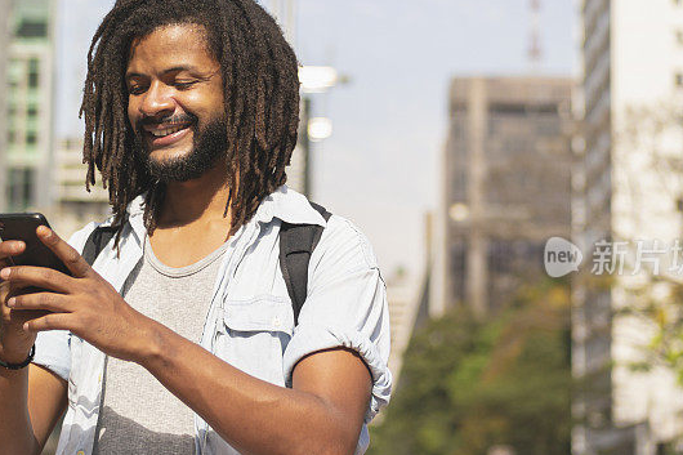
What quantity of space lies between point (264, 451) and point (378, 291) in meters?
0.39

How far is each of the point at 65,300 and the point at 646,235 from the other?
37720 millimetres

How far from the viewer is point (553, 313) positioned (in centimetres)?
4945

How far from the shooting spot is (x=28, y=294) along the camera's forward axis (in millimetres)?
2255

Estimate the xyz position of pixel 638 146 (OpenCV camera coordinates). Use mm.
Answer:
(7305, -1996, 39704)

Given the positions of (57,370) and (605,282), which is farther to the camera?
(605,282)

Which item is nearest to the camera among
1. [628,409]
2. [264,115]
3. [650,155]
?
[264,115]

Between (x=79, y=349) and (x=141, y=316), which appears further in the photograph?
(x=79, y=349)

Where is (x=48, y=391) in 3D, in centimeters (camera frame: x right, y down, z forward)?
(-50, 28, 273)

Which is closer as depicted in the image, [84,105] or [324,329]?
[324,329]

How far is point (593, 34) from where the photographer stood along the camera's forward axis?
263 ft

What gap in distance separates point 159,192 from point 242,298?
40 centimetres

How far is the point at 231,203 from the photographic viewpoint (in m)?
2.73

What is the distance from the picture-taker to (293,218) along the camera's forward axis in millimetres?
2666

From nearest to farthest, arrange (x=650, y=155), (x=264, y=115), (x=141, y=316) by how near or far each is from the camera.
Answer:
(x=141, y=316), (x=264, y=115), (x=650, y=155)

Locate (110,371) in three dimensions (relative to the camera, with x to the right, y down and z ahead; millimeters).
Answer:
(-380, 237, 2631)

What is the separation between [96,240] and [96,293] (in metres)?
0.68

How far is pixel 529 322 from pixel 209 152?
52534 mm

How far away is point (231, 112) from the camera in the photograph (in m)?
2.72

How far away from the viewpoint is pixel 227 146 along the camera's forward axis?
2.76m

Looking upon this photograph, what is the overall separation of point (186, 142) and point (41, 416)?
53 centimetres

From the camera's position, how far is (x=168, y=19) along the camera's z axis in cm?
273

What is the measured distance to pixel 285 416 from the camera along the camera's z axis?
7.50ft
